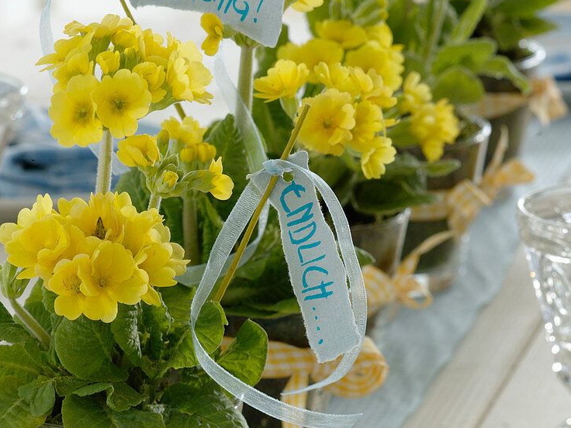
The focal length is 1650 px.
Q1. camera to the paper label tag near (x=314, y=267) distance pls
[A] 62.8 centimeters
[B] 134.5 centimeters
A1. A

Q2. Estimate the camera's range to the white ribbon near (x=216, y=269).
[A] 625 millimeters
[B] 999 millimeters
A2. A

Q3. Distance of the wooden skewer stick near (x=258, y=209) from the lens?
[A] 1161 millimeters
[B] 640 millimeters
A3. B

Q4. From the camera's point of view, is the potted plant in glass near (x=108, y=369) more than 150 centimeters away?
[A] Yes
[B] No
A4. B

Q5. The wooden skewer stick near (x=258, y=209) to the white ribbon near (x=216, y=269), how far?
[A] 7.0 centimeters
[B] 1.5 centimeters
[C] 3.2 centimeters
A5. C

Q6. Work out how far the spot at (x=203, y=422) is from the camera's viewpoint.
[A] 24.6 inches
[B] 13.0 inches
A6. A

